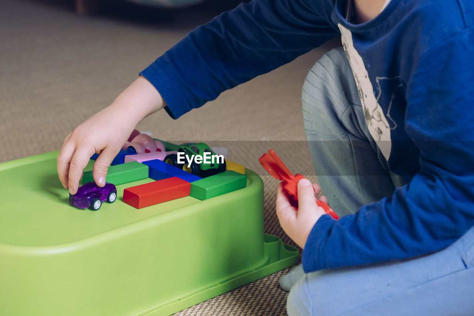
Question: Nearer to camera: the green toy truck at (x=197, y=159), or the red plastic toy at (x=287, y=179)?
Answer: the red plastic toy

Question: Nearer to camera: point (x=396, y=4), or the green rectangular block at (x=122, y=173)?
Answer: point (x=396, y=4)

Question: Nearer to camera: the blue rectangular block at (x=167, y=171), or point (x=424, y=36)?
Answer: point (x=424, y=36)

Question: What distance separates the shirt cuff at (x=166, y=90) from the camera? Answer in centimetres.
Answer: approx. 77.4 cm

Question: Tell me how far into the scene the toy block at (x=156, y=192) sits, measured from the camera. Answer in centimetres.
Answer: approx. 72.8 cm

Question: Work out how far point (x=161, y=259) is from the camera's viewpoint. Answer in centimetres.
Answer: approx. 70.1 cm

